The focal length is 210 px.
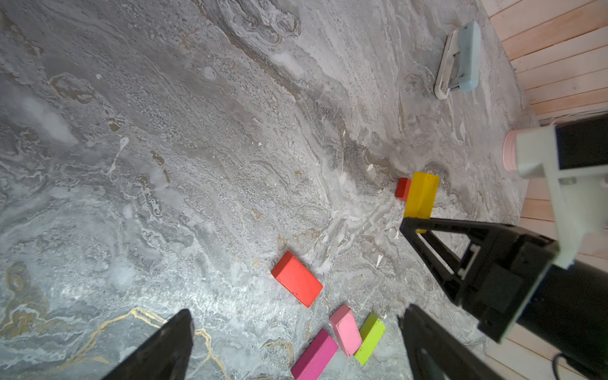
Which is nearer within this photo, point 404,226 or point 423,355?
point 423,355

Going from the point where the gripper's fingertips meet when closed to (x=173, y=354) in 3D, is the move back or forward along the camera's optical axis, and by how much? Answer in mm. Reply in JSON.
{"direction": "back", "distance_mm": 20}

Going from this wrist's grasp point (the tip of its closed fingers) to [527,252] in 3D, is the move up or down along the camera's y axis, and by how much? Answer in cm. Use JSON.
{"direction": "up", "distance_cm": 1.8}

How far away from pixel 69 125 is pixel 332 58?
242 mm

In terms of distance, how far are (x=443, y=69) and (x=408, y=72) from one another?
7.7cm

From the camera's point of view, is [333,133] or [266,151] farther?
[333,133]

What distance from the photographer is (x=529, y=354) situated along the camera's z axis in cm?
53.2

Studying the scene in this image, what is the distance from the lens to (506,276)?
134 mm

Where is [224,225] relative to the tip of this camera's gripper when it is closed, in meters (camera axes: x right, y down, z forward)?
(-0.071, -0.023, 0.108)

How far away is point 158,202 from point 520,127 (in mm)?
781

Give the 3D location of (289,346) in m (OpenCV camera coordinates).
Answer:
(-0.011, 0.168, 0.252)

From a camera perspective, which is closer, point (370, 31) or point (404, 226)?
point (404, 226)

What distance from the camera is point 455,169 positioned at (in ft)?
1.31

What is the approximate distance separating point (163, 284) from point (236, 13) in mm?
233

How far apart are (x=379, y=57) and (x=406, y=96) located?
0.227 ft

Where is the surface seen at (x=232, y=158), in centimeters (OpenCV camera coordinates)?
(-6.3, -3.2, 20.1)

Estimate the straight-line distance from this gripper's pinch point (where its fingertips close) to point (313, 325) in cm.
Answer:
20.1

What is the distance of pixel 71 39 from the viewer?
0.14m

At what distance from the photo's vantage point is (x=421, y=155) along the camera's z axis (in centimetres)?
34.4

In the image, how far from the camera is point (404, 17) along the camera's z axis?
0.971ft

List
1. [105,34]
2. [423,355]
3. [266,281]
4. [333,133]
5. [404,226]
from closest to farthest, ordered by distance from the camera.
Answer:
[423,355] → [105,34] → [404,226] → [266,281] → [333,133]

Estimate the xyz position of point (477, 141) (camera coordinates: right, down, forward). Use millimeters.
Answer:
(364, -101, 432)

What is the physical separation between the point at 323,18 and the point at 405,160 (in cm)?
20.9

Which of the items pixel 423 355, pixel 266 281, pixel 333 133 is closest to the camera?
pixel 423 355

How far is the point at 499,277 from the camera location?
5.37 inches

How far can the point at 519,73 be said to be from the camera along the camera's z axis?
1.690 ft

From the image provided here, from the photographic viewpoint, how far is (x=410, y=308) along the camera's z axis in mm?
91
